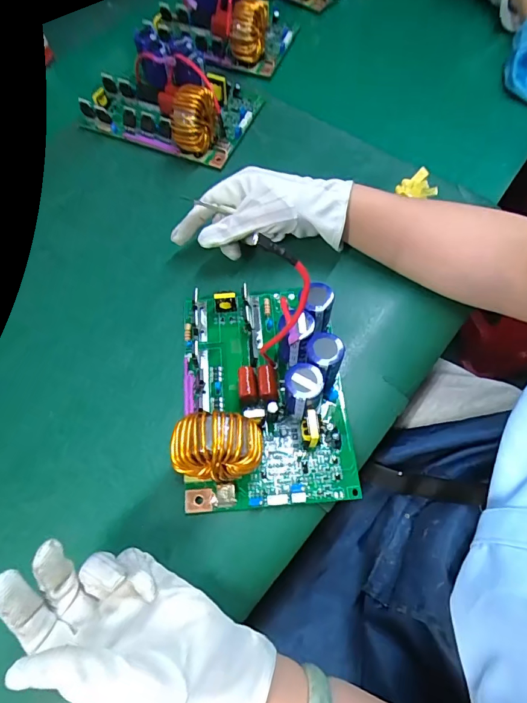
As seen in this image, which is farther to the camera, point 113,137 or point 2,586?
point 113,137

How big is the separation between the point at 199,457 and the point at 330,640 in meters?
0.283

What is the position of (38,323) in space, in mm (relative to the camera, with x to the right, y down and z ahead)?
(-216, -27, 390)

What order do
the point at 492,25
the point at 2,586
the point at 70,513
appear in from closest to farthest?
the point at 2,586 < the point at 70,513 < the point at 492,25

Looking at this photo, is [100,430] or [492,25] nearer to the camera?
[100,430]

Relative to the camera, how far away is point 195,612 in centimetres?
26.7

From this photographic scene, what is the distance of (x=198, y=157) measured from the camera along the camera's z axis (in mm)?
472

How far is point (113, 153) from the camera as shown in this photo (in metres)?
0.490

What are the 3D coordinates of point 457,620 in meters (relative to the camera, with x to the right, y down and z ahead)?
(0.134, 0.185, 0.281)

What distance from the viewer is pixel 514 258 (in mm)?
356

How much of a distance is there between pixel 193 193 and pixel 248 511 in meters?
0.339

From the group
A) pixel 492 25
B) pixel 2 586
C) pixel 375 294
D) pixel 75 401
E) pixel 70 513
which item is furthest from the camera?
pixel 492 25

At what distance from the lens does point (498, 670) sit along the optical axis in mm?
242

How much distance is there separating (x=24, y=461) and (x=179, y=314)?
7.21 inches

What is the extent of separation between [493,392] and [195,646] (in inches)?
17.96

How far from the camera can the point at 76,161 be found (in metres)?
0.487

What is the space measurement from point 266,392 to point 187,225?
0.606ft

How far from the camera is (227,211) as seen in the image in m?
0.377

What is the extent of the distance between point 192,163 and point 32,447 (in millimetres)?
346

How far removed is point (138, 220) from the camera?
44.9cm

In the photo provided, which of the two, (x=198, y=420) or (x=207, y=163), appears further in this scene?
(x=207, y=163)

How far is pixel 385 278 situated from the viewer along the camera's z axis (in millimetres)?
409

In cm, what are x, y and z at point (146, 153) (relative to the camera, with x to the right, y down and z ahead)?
(-13.8, -23.5, 48.4)
